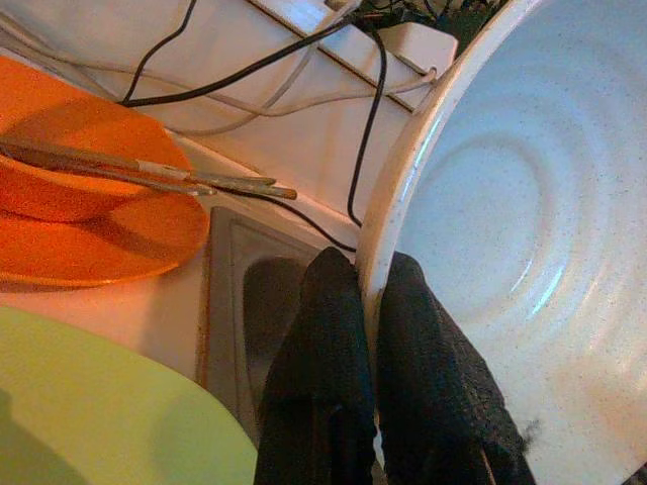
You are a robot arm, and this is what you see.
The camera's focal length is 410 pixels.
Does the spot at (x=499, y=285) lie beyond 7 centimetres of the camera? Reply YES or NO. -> YES
